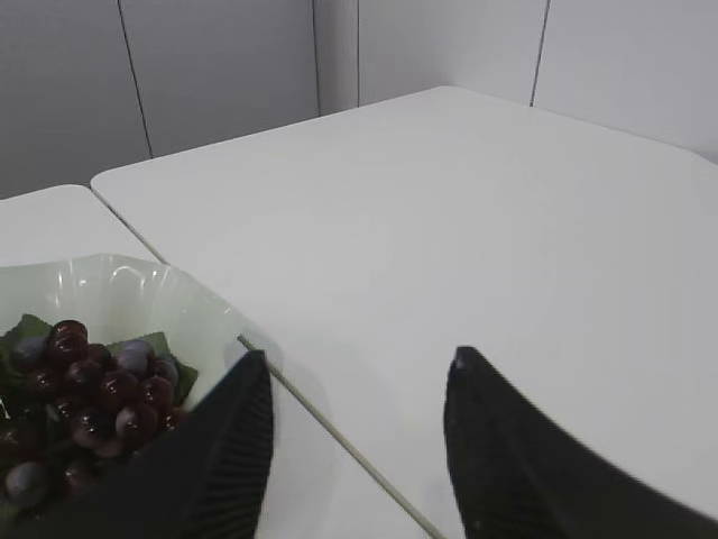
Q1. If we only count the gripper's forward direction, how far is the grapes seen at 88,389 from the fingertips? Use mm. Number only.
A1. 122

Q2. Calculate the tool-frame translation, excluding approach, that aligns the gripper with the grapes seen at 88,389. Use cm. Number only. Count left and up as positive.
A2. 12.9, -10.1

